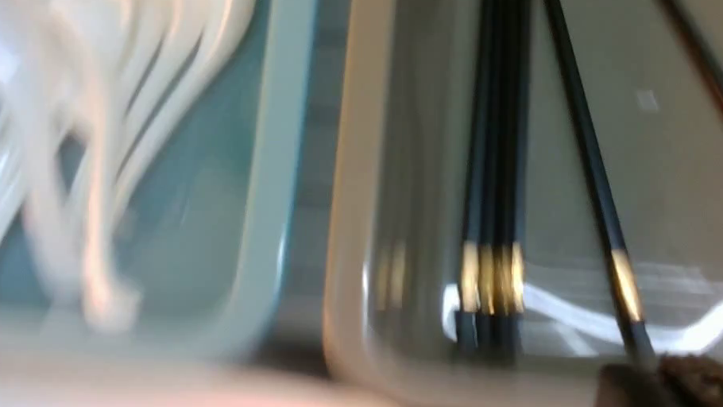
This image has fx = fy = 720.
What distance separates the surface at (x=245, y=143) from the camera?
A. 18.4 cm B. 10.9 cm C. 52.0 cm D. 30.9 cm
D
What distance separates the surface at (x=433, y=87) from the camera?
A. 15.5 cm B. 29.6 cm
B
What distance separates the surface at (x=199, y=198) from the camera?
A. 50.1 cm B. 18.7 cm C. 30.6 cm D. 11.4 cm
C
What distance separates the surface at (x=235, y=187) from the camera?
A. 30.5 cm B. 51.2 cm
A
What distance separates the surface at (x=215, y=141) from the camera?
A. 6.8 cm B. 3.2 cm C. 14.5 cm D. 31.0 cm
D
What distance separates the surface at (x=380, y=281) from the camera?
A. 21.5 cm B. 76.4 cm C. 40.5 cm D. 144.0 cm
A
